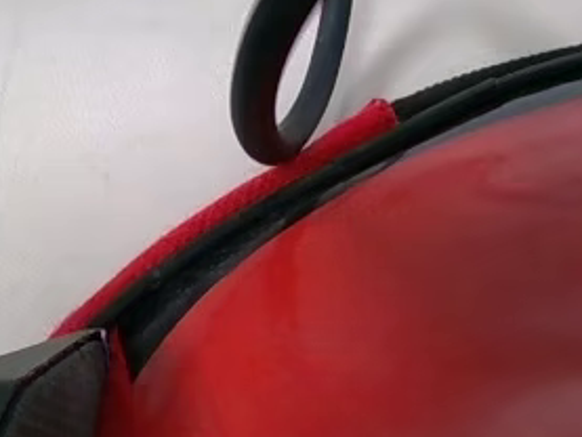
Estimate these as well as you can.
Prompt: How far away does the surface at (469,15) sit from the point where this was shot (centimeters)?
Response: roughly 15.9 cm

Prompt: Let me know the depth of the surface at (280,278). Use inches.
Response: roughly 4.3 in

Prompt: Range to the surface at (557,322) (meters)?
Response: roughly 0.105 m

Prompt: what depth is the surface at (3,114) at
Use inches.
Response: roughly 5.5 in

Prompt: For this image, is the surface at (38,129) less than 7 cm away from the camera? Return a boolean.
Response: false

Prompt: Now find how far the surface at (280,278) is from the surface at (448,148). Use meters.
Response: roughly 0.031 m

